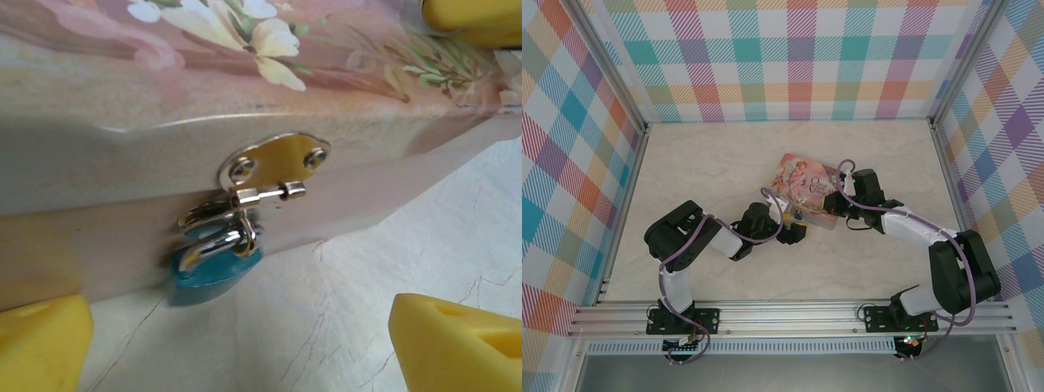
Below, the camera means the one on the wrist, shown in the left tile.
Q: how much do i slide the jaws over and up or down so they're lined up on the small teal padlock near x=218, y=275
(Unit: mm)
A: left: 6 mm, up: 6 mm
Q: How far do the arm's fingertips sit from the hasp near x=273, y=167?
1: 22 mm
2: 47 mm
A: 2
Q: How far ahead of the fingertips is the small teal padlock near x=218, y=275, measured along the gripper's pointing direction in mm?
A: 8 mm
